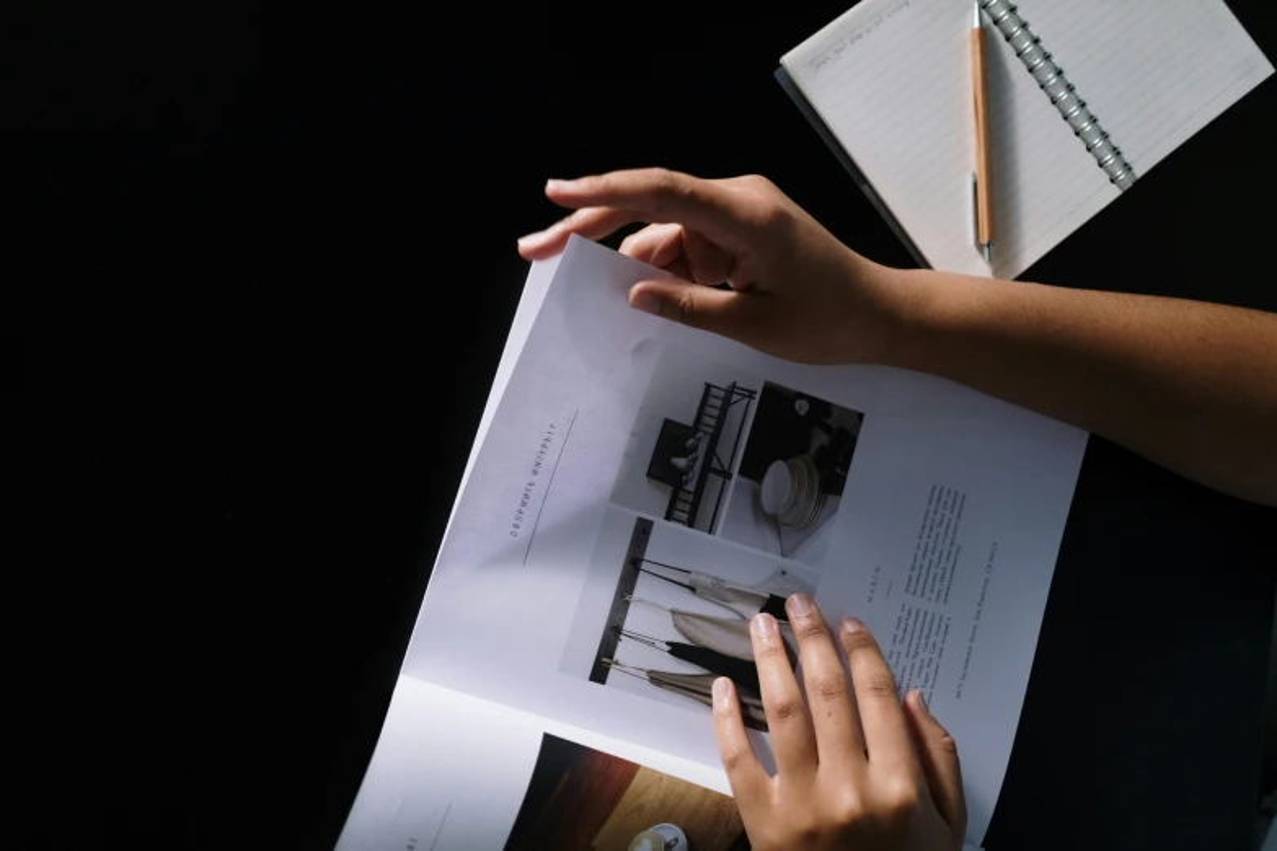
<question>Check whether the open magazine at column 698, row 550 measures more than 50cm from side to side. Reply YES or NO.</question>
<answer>NO.</answer>
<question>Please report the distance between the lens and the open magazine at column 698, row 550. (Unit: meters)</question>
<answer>0.48</answer>
